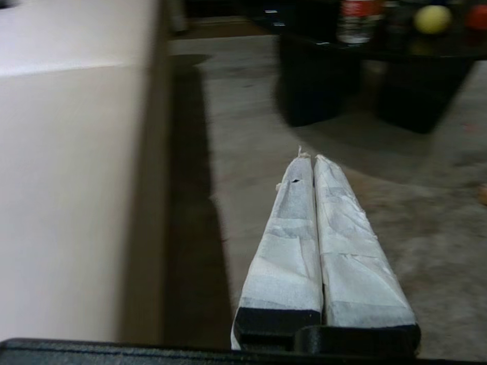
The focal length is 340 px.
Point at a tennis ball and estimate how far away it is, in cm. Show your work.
Location: (432, 20)
Opposite edges: (414, 19), (451, 19)
Size in pixels = 451 − 414 = 37 px
Real size ≈ 8.6 cm
Distance = focal length × real size / size in pixels = 340 × 8.6 / 37 = 79.0 cm
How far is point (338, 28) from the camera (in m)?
0.849
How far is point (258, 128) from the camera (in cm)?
126.9
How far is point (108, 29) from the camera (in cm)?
81.9
